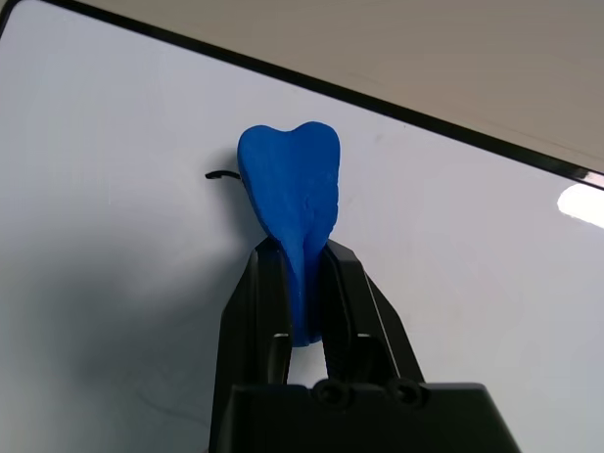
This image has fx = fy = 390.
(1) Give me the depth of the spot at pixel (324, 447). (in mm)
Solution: That's 58 mm.
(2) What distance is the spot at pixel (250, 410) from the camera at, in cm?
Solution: About 6.2 cm from the camera.
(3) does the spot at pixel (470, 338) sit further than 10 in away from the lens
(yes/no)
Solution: No.
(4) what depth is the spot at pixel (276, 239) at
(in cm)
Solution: Maybe 12.0 cm.
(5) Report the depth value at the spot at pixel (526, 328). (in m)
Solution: Roughly 0.162 m.
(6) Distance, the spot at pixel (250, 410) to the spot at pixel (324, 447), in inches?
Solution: I'd say 0.5 in.
